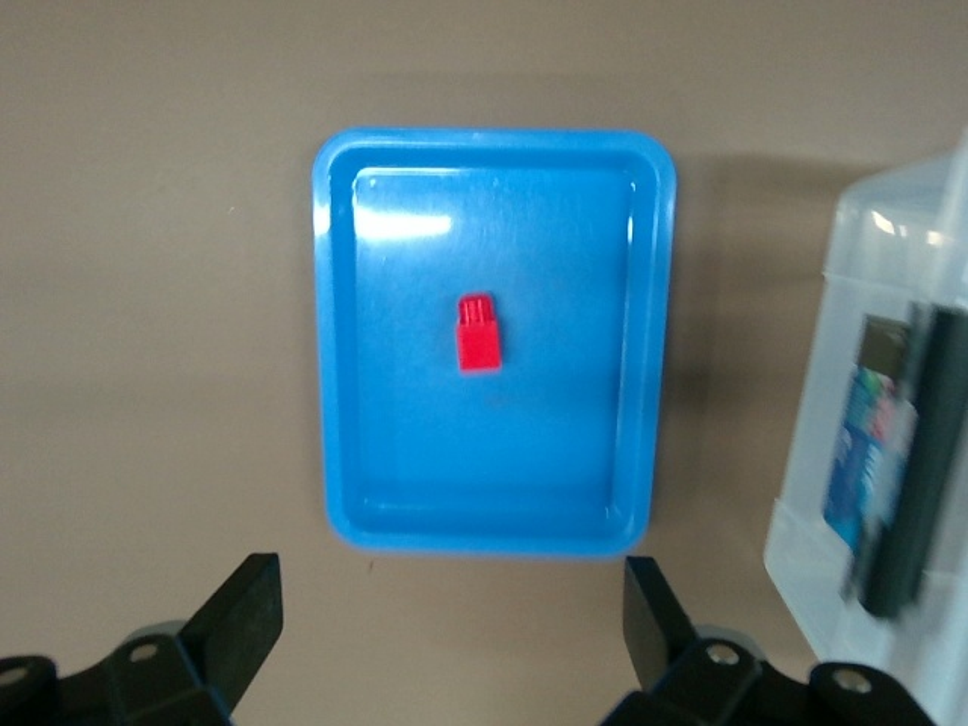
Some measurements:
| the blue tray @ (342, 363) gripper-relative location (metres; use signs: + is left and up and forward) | (+0.106, +0.040, +0.306) |
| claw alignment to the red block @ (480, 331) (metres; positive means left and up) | (-0.003, +0.066) |
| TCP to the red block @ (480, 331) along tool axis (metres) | 0.287 |
